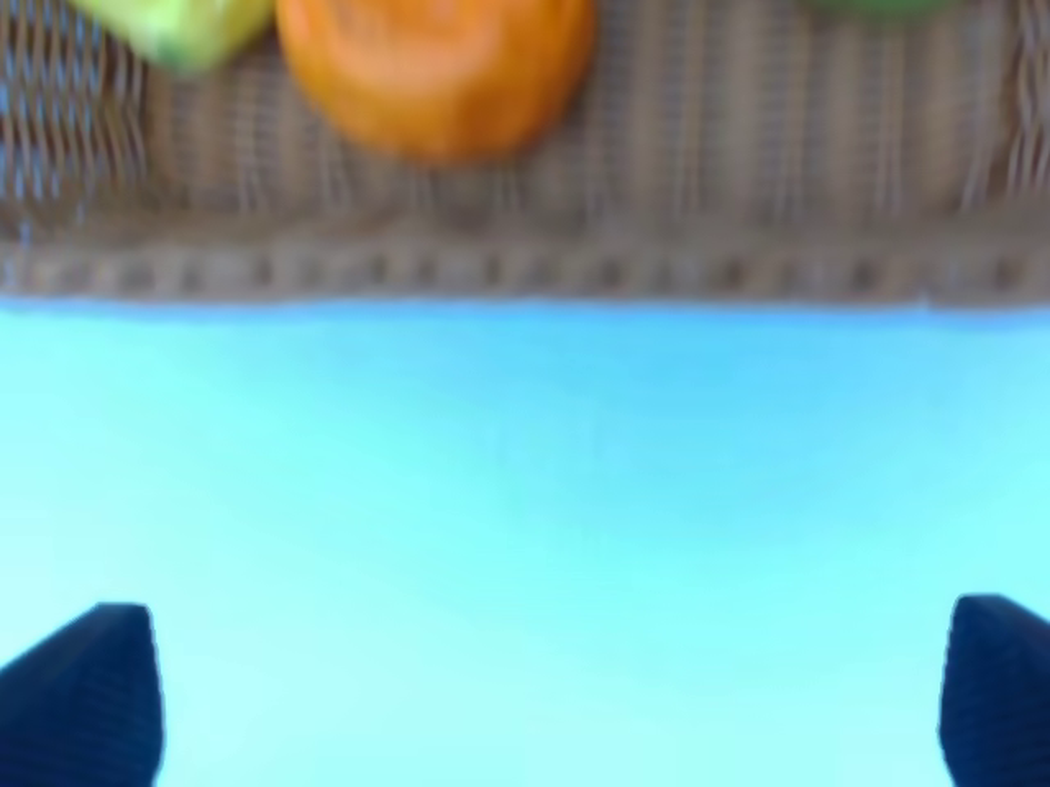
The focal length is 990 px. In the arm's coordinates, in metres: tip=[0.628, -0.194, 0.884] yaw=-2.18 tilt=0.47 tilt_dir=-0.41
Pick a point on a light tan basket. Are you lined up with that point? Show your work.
Light tan basket: at (757, 148)
Where the gripper would land: (595, 552)
Offset right in the picture ≈ 0.043 m
Offset up in the picture ≈ 0.104 m
Picture right, in the arm's axes = (cos(yaw), sin(yaw)) = (cos(-2.18), sin(-2.18)) = (-0.572, -0.820)
Picture up, in the arm's axes = (-sin(yaw), cos(yaw)) = (0.820, -0.572)
Move = offset right × picture right + offset up × picture up = 0.043 × (-0.572, -0.820) + 0.104 × (0.820, -0.572) = (0.061, -0.095) m
Goal = tip + move = (0.628, -0.194) + (0.061, -0.095) = (0.689, -0.289) m
Length of the move = √(0.061² + (-0.095)²) = 0.113 m
Lined up (within 0.02 m)? 0.113 ≥ 0.02, so no
